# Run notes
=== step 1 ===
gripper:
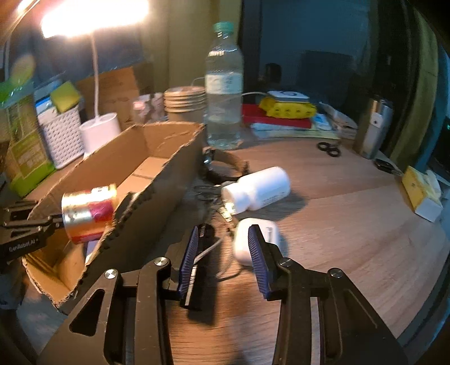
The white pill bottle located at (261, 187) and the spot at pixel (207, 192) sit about 7.5 cm from each other.
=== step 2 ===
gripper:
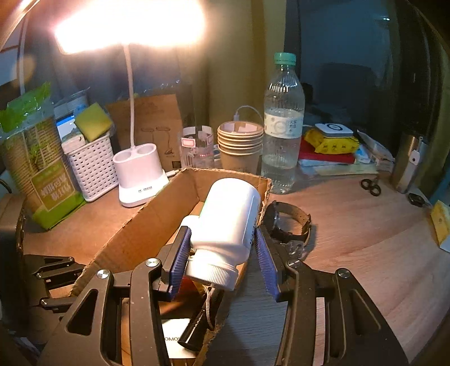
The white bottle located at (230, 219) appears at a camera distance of 10.5 cm.
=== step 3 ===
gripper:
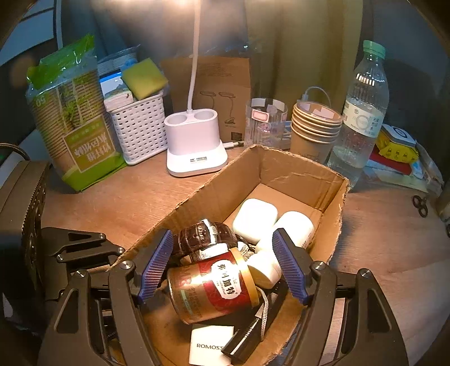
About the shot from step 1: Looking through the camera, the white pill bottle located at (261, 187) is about 18.5 cm away.
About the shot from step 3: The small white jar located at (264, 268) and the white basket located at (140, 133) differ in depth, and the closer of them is the small white jar.
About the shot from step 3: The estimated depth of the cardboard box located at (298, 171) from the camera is 20.2 cm.
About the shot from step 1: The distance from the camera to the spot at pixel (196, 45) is 32.3 cm.
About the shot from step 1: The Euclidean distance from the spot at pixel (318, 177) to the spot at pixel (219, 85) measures 22.1 cm.
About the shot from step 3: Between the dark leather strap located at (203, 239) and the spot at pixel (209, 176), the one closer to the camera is the dark leather strap located at (203, 239).
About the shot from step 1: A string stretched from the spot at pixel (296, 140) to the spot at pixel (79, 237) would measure 42.4 cm.
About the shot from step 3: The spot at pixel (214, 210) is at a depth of 19.0 cm.
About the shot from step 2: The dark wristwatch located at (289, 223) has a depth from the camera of 24.3 cm.
